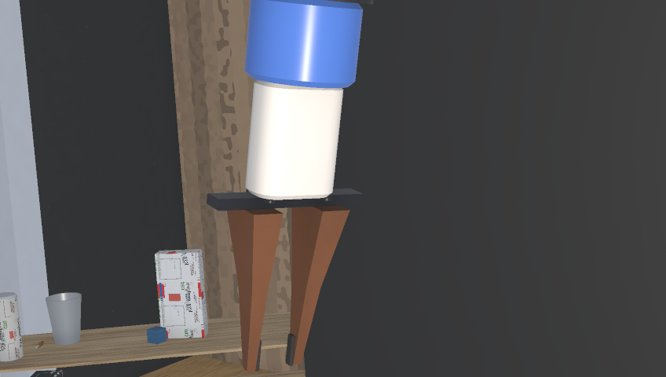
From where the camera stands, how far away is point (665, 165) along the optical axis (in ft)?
1.675

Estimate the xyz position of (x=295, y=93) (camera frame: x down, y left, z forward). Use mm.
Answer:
(-47, 19, 468)

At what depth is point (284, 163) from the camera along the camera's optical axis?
0.474 meters

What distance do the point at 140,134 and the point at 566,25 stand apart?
3.480m

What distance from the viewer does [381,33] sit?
1.927 ft

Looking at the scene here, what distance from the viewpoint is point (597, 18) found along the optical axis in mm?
518

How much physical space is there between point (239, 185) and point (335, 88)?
3401mm

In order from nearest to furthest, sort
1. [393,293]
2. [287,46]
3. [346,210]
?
[287,46]
[346,210]
[393,293]

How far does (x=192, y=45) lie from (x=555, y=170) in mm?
3494

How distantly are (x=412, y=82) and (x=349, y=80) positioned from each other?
4.67 inches

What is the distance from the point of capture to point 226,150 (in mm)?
3876

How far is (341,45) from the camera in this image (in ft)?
1.507

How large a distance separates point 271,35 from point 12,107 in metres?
2.885

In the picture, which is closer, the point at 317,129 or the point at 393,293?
the point at 317,129

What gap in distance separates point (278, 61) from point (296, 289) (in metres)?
0.132

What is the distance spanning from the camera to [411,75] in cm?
58.1

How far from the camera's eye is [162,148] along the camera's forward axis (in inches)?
156.56

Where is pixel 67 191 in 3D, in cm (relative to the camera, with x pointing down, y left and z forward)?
(1.1, 101.7, 360.7)

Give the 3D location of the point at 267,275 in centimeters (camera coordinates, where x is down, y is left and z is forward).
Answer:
(4.5, 3.4, 49.0)

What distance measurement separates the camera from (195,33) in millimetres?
3891

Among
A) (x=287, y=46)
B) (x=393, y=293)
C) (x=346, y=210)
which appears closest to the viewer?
(x=287, y=46)

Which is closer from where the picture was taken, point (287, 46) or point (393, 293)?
point (287, 46)
